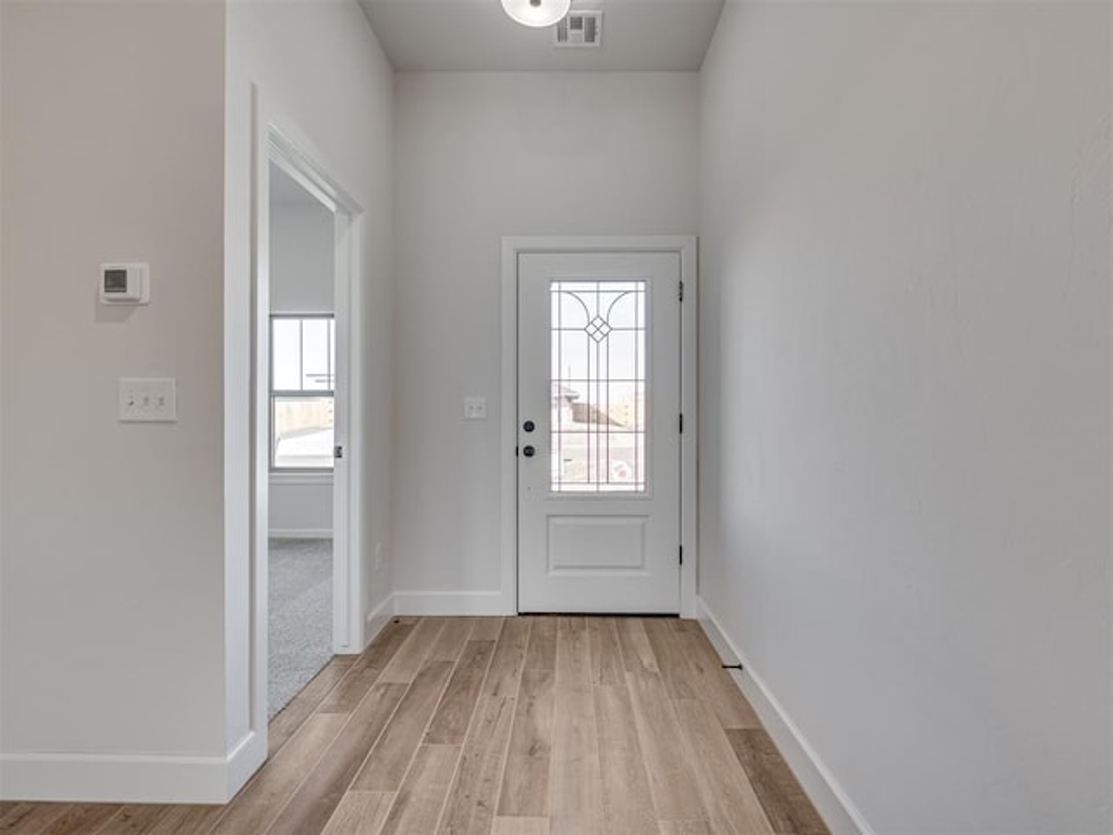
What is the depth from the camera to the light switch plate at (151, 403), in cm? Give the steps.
Edge pixels: (118, 400), (176, 400)
Actual span across the view ≈ 16.9 cm
Span in the image = 176 − 118 = 58 px
Focal length ≈ 600 px
Distance = focal length × actual span ÷ span in the image = 600 × 16.9 ÷ 58 = 174.8 cm
